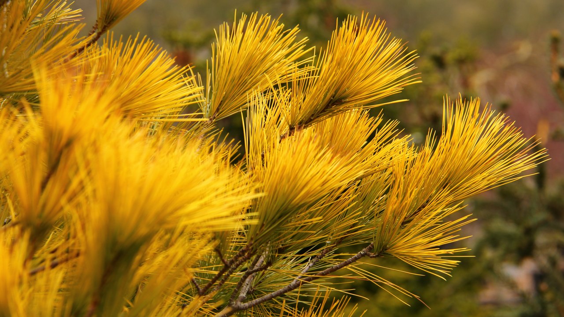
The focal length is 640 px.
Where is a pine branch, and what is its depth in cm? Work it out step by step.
Pixel: (296, 282)
Endpoints: (216, 316), (372, 248)
Size in pixels = sqrt((372 - 216)^2 + (316 - 248)^2) = 170 px
Physical size: about 13.5 cm
Depth = focal length * physical size / size in pixels = 640 * 13.5 / 170 = 50.8 cm
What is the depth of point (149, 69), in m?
0.523
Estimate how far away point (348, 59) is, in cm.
53.4
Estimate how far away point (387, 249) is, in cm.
50.6
